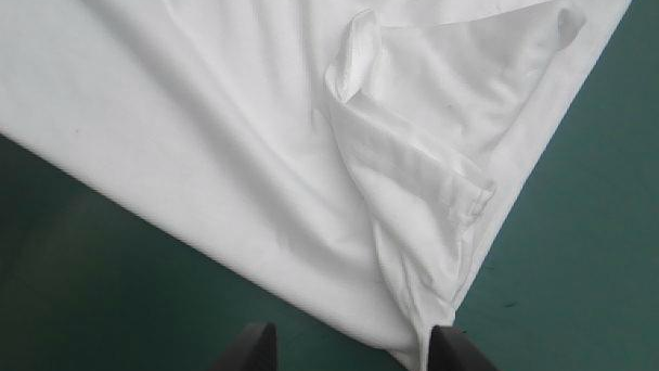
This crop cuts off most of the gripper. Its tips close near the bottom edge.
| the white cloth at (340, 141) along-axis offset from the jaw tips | 204 millimetres |
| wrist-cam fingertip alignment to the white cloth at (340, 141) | left by 5 millimetres, then up by 7 millimetres |
